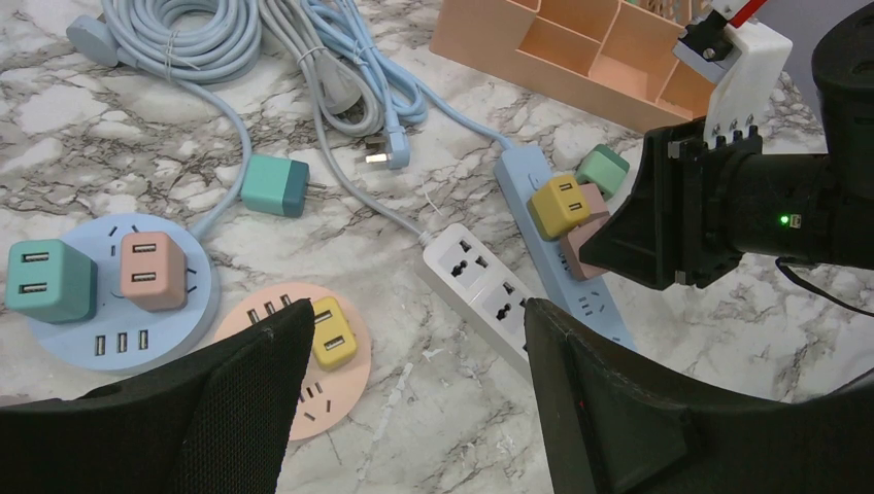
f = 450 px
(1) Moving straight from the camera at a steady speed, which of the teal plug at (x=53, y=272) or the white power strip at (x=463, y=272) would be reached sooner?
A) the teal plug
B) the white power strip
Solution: A)
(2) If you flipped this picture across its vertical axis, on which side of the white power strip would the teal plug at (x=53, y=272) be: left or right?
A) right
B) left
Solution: A)
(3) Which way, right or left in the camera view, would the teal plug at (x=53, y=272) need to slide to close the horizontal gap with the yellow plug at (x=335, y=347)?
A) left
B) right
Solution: B)
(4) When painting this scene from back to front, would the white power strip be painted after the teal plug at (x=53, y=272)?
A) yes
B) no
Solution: B)
